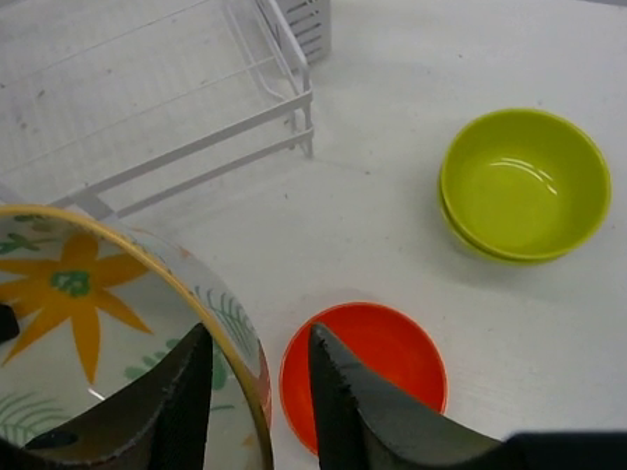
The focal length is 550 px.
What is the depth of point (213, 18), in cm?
54.4
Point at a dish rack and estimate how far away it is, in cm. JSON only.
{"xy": [45, 60], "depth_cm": 55.3}
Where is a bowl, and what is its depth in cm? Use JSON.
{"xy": [526, 193], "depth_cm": 42.6}
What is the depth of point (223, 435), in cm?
17.6
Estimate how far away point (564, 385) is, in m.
0.413
